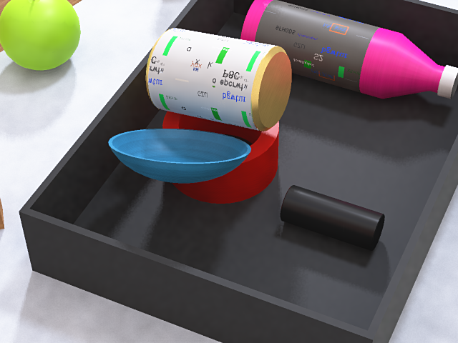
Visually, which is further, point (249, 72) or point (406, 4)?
point (406, 4)

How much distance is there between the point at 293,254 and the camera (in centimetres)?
90.8

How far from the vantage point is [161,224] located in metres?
0.934

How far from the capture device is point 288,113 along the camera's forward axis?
3.386 ft

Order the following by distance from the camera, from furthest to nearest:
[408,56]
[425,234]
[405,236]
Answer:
[408,56]
[405,236]
[425,234]

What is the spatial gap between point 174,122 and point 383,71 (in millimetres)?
206

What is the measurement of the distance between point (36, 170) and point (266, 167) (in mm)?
217

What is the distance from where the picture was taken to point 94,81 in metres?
1.074

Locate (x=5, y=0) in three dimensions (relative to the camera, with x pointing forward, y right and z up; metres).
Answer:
(2.317, -0.489, 0.375)

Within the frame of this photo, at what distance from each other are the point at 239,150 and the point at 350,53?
179mm

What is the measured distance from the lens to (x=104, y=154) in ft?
3.125

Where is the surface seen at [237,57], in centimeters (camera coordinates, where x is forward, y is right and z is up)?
(88.8, 0.7, 9.6)

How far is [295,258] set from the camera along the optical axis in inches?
35.62

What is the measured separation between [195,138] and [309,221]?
125mm

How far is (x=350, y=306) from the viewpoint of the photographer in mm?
868

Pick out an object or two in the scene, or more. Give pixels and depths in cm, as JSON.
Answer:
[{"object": "bowl", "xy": [179, 151], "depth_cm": 92.6}, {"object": "cylinder", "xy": [332, 217], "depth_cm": 89.8}]

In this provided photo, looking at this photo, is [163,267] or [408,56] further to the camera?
[408,56]

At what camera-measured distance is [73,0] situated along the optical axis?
91.10 inches
